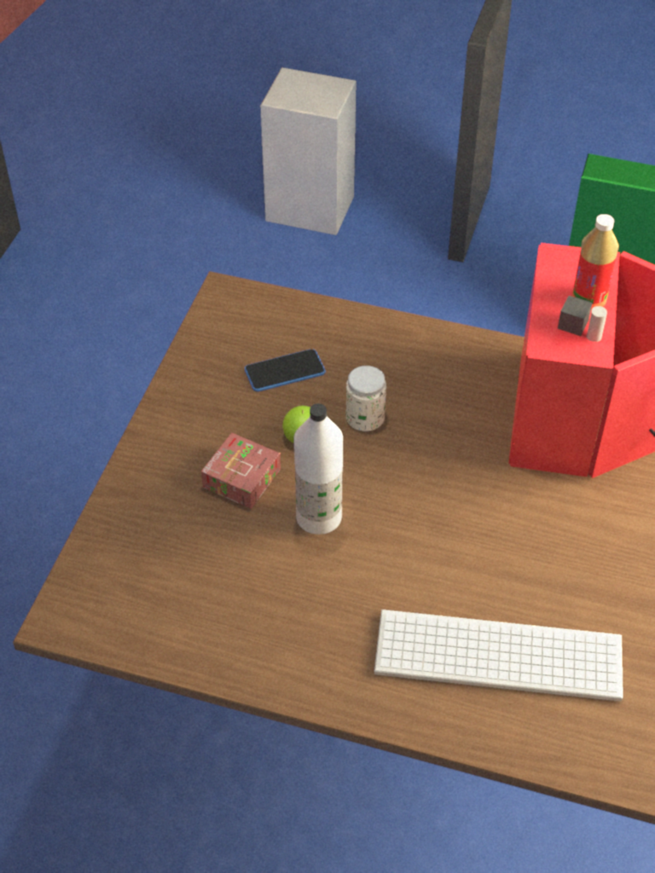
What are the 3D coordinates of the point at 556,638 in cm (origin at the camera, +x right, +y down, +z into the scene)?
(41.1, 36.4, 238.9)

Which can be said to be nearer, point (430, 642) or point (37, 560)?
point (430, 642)

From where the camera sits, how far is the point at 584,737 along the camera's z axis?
228.1 centimetres

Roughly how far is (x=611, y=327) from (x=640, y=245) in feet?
4.359

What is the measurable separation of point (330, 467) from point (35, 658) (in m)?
1.347

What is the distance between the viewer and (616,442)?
2591 mm

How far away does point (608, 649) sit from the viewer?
2.374 meters

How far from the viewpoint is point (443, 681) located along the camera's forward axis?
234.7 cm

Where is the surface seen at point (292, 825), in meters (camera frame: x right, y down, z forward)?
(-0.083, 0.911, 3.115)

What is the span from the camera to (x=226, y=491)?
102.35 inches

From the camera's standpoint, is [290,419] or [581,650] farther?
[290,419]

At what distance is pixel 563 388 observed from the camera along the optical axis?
247.4cm

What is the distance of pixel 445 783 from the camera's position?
3183 millimetres

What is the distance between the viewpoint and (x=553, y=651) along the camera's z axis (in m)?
2.372

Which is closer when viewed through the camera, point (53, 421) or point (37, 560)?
point (37, 560)

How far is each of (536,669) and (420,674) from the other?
0.204 m

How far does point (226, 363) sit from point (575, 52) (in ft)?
9.590
